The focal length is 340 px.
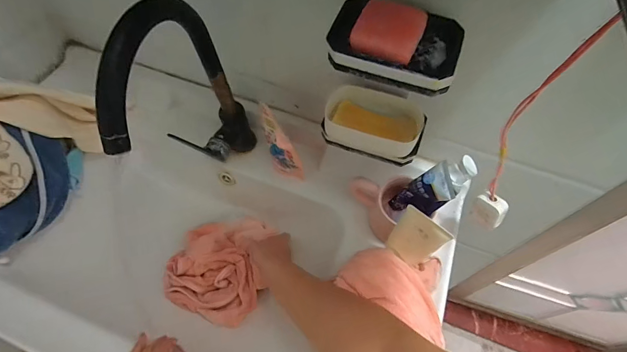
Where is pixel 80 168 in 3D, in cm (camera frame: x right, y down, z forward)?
(-38.3, -1.3, 56.2)

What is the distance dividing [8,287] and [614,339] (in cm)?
151.9

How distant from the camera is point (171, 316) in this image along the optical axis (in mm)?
637

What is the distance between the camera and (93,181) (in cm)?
59.4

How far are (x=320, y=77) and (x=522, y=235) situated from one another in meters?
0.500

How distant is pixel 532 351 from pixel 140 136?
130.7cm

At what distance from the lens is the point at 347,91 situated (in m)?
0.465

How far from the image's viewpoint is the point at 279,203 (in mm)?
615

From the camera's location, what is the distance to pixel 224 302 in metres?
0.524

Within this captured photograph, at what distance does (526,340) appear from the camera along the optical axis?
3.691 feet

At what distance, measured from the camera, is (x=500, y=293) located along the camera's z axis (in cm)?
114.2

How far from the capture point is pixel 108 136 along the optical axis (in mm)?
304

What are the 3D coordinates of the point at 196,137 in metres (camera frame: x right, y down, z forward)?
(-0.231, -0.077, 0.676)

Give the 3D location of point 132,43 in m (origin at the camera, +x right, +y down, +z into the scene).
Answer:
(-0.158, -0.116, 0.297)

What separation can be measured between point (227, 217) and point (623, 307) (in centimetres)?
96.4

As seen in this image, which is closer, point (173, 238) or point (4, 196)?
point (4, 196)

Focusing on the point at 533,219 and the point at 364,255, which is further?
the point at 533,219

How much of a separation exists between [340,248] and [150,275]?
14.44 inches

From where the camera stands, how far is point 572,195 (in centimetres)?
52.7

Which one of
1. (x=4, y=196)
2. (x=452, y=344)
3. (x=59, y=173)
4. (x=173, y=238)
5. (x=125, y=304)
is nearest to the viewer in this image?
(x=4, y=196)

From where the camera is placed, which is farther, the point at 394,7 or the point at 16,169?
the point at 16,169

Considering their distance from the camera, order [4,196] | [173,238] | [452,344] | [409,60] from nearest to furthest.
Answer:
[409,60] < [4,196] < [173,238] < [452,344]

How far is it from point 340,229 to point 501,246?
1.291 ft
